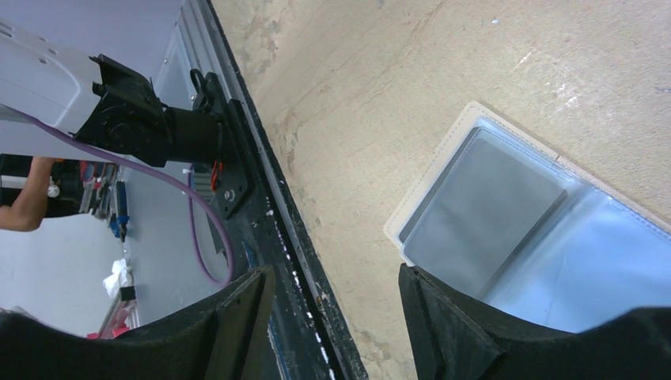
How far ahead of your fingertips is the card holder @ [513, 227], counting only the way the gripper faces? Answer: 2.9 cm.
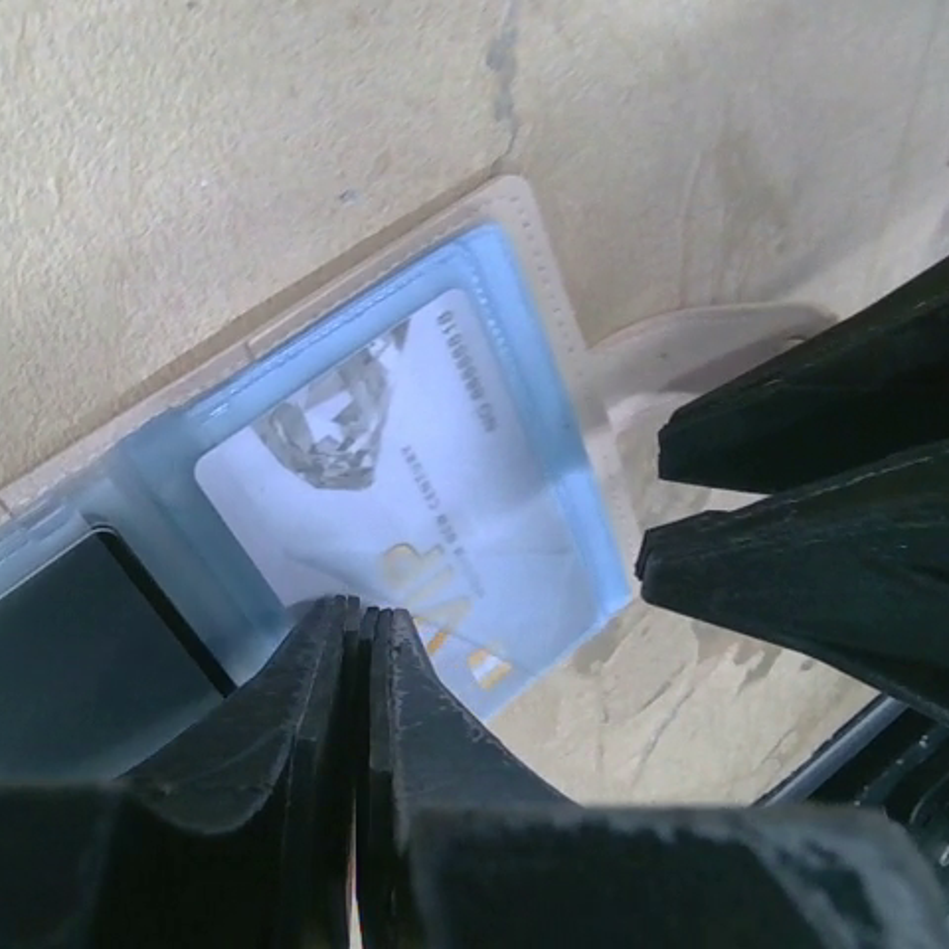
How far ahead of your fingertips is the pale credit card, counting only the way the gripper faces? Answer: 2.1 cm.
